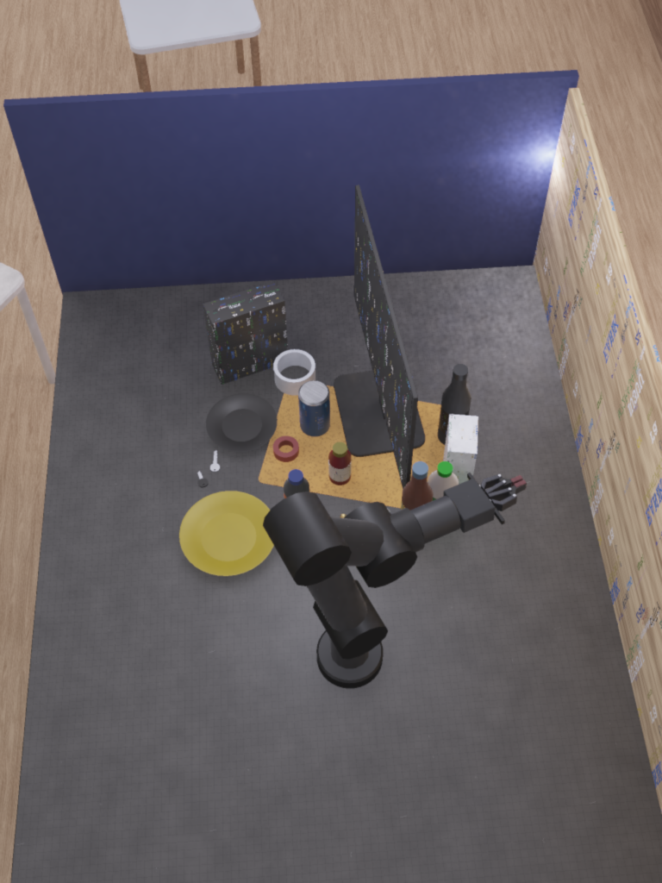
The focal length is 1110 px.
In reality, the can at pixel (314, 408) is 0.06 metres wide.
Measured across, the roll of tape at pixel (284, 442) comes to 0.05 metres.
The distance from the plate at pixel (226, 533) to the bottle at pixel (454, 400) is 0.54 metres.
